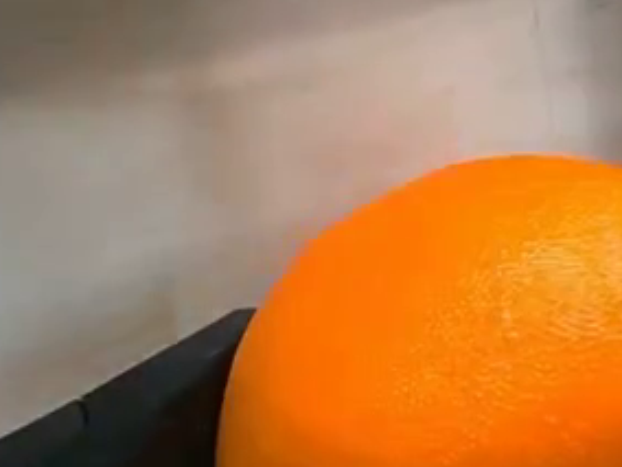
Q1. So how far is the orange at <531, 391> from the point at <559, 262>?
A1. 1.3cm

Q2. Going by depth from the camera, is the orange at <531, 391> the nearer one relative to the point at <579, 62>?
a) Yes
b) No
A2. a

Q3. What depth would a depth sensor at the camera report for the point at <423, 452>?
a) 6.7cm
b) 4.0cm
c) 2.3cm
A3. a

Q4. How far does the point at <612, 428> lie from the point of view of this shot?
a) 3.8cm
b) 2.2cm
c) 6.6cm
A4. c

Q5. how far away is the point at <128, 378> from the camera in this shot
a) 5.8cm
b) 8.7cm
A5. b

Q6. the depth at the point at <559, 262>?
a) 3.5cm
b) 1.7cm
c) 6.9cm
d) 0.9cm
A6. c

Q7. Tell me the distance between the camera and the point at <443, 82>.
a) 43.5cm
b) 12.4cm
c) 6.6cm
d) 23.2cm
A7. b

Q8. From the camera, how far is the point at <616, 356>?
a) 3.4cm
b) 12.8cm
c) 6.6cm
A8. c

